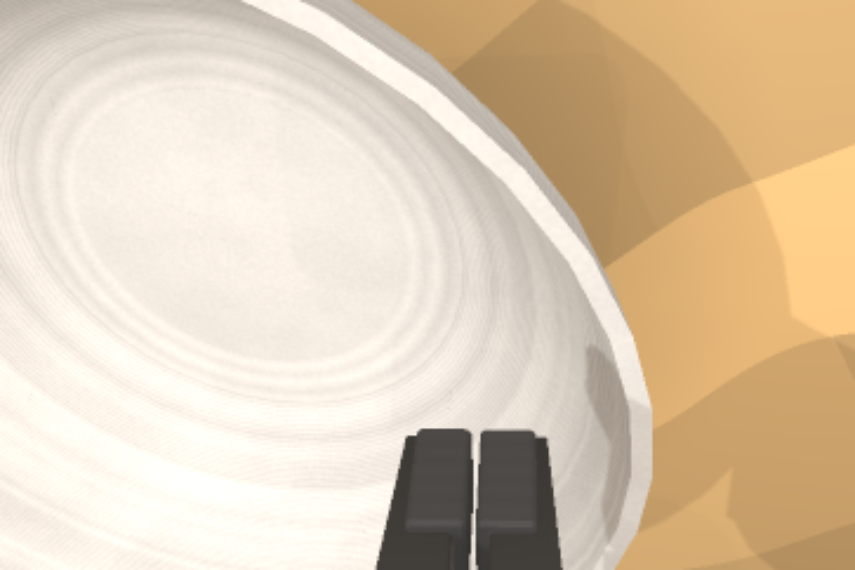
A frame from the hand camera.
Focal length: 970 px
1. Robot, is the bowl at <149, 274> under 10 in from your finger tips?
yes
